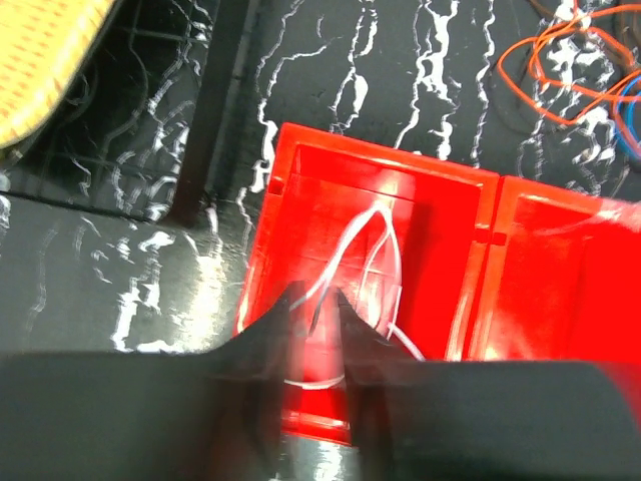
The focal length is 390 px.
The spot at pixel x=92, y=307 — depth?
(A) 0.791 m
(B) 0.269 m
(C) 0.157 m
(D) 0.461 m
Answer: B
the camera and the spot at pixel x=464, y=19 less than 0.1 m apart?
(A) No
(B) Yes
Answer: A
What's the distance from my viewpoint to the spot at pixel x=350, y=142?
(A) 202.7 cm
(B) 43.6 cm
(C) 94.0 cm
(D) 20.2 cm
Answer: D
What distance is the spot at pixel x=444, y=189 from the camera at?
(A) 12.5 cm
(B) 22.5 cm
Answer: B
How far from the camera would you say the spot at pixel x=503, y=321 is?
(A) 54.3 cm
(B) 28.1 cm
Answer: B
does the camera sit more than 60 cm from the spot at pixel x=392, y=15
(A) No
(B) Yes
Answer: A
